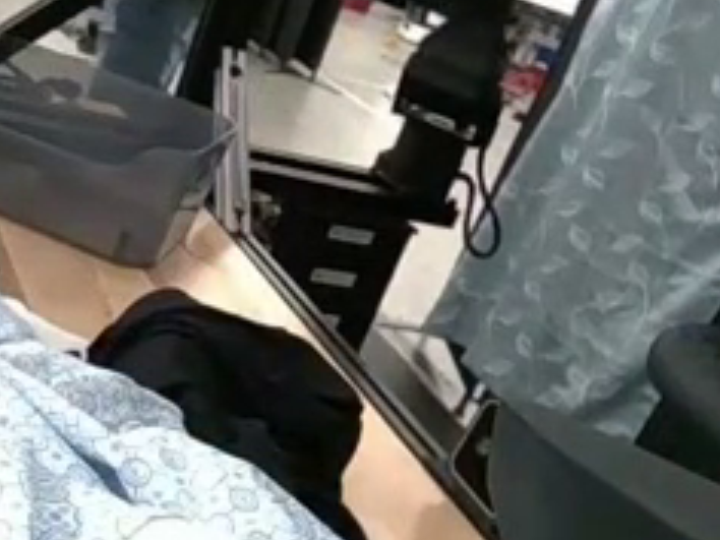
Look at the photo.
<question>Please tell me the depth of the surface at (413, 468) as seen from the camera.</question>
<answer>48.3 cm.</answer>
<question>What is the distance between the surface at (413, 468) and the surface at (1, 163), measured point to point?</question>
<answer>31.5 cm.</answer>
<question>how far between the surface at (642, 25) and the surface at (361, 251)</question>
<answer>252.8 cm.</answer>
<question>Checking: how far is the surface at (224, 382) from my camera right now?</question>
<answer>41.4 cm.</answer>
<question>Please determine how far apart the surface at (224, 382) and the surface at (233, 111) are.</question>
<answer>47.9 cm.</answer>
